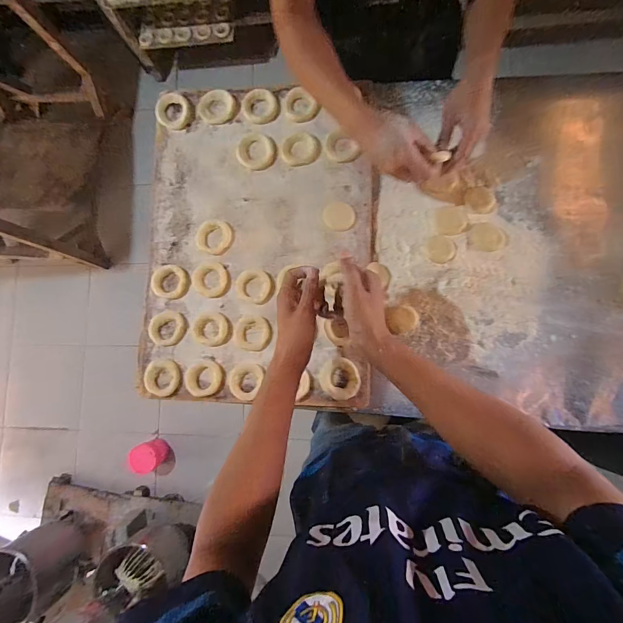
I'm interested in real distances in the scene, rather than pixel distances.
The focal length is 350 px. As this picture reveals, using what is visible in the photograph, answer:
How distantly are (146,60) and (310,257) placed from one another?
1.71m

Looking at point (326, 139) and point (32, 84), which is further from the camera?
point (32, 84)

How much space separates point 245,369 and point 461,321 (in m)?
0.40

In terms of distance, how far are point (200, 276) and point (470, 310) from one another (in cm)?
50.0

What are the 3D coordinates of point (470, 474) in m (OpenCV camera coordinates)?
(0.196, 0.202, 0.431)

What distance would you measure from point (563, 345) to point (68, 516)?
1.90 m

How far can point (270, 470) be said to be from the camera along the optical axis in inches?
18.69

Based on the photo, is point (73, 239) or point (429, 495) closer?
point (429, 495)

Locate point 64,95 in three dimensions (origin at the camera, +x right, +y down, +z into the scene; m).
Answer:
(-1.221, -1.068, 1.725)

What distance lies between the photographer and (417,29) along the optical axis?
0.66 metres

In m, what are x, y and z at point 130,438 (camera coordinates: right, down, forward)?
(-0.811, 0.569, 1.563)

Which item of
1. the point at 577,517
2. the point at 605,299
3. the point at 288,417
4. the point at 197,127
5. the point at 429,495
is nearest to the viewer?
the point at 577,517

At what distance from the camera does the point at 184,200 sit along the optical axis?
68.3 cm

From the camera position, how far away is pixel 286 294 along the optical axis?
50.9 centimetres

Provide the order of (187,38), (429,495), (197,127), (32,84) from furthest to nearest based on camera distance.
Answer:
(32,84) → (187,38) → (197,127) → (429,495)

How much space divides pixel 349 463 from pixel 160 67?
80.06 inches

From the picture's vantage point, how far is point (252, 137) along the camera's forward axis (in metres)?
0.67

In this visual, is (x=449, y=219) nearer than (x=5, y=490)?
Yes

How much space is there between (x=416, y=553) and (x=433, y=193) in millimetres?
562

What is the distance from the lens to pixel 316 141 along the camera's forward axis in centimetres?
66.1

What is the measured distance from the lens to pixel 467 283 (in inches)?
24.12

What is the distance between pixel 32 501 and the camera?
5.442 feet

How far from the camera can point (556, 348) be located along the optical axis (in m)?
0.61
